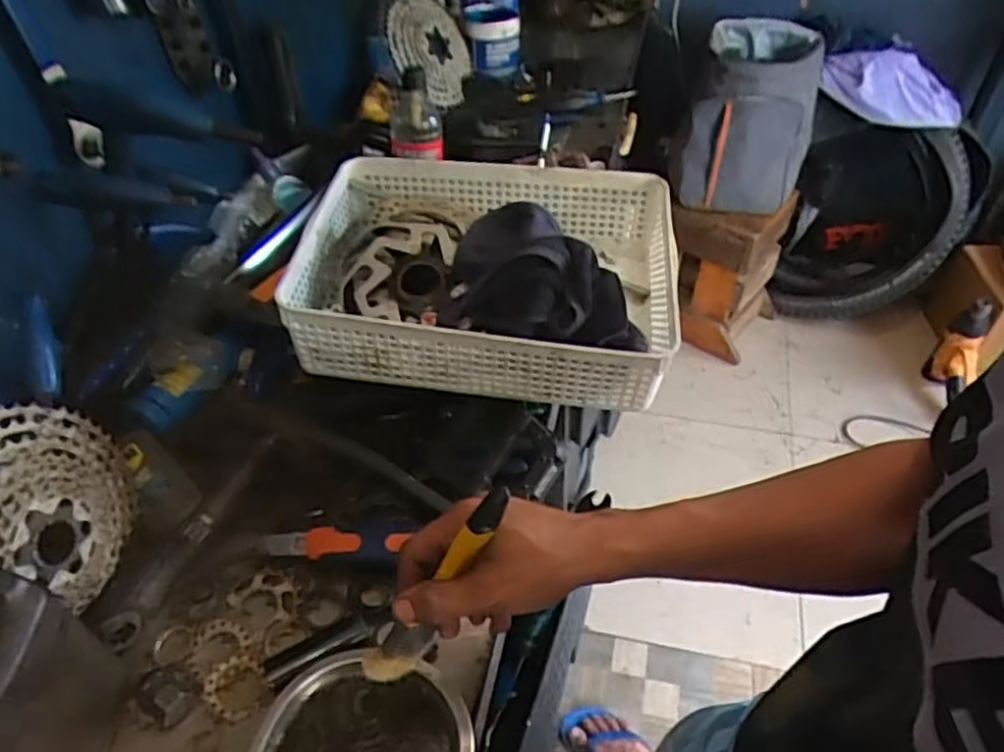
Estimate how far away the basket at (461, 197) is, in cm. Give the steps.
Edges: (275, 291), (680, 319)
Actual size ≈ 37.8 cm
Size in pixels = √((680 - 275)² + (319 - 291)²) = 406 px
Focal length ≈ 710 px
Depth = focal length × actual size / size in pixels = 710 × 37.8 / 406 = 66.1 cm
